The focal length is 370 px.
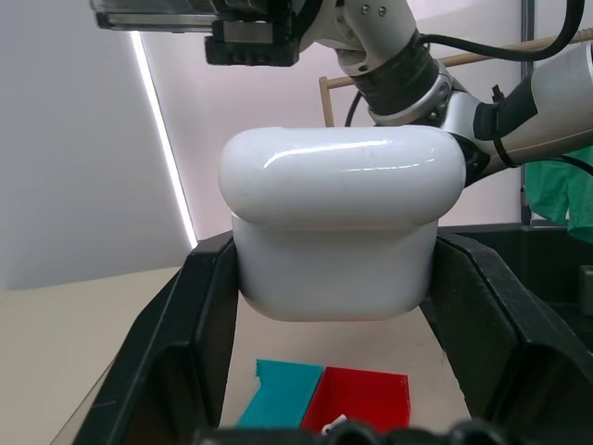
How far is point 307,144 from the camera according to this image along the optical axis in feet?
0.242

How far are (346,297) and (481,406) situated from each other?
0.117 feet

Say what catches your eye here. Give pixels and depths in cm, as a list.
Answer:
- case (341, 222): 7.6 cm

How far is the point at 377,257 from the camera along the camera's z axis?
85 mm

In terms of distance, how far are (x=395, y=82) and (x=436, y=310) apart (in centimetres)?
21.9

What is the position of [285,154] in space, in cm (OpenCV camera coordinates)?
(-0.2, -1.4, 7.2)

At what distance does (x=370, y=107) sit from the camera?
303 millimetres

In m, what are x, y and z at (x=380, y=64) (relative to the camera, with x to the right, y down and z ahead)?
(0.059, -0.113, 0.257)

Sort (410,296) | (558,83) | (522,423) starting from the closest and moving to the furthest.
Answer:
(522,423), (410,296), (558,83)

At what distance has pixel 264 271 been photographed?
3.48 inches

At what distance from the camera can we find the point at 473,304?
0.071m

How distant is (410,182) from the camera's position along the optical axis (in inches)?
2.80

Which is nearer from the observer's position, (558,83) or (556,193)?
(558,83)

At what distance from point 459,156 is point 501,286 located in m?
0.027

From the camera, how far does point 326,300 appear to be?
0.299 ft

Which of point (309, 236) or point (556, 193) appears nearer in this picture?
point (309, 236)

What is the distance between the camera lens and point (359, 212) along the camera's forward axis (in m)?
0.074
